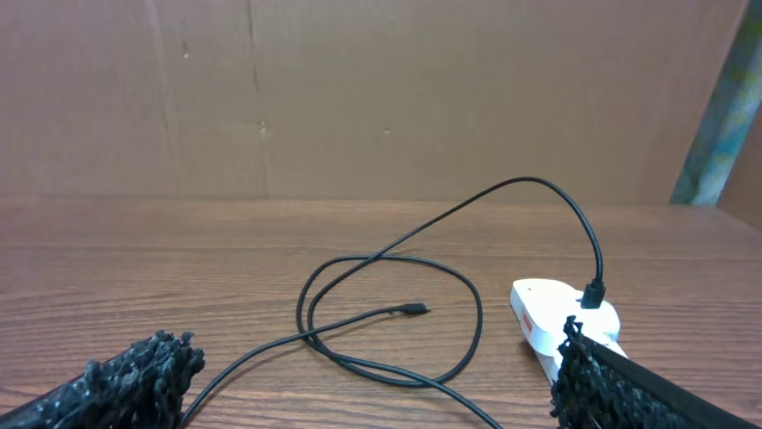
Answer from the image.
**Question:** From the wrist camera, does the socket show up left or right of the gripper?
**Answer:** Right, that's it.

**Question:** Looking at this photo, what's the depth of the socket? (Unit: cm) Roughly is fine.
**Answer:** Roughly 31 centimeters.

